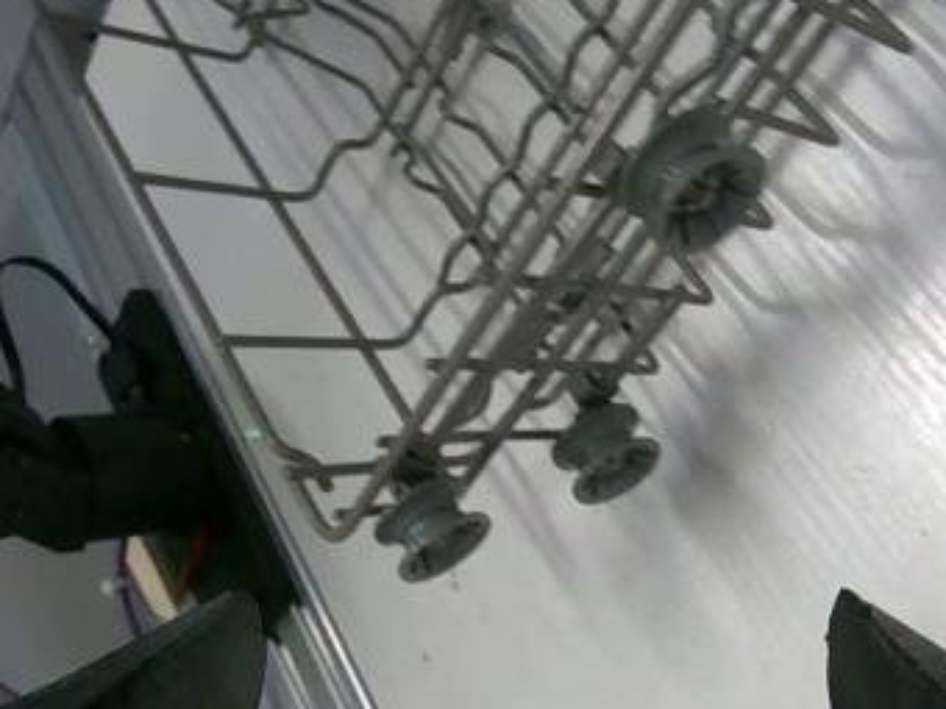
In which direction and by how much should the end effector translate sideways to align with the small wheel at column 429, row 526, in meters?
Around 0.035 m to the left.
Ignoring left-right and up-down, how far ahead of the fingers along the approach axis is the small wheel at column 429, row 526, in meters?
Approx. 0.098 m.
